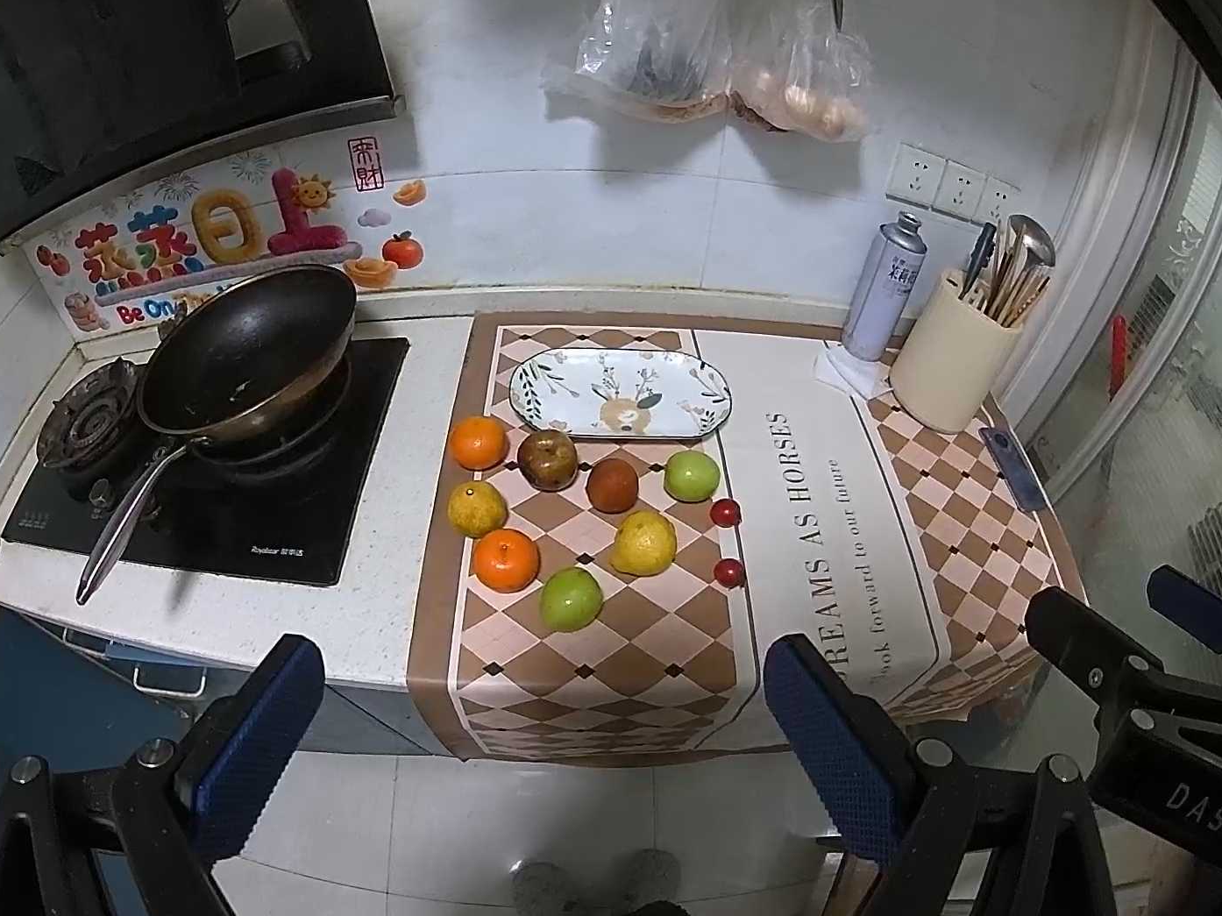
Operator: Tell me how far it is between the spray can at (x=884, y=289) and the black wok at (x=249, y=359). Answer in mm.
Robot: About 924 millimeters.
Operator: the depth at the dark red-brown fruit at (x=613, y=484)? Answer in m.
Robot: The depth is 0.554 meters.
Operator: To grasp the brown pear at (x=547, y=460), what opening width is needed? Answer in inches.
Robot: Around 2.6 inches, I'd say.
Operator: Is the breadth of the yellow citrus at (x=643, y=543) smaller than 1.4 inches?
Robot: No
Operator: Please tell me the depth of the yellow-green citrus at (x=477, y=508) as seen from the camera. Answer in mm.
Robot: Looks like 537 millimeters.
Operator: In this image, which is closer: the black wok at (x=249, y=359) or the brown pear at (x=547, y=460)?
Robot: I'd say the brown pear.
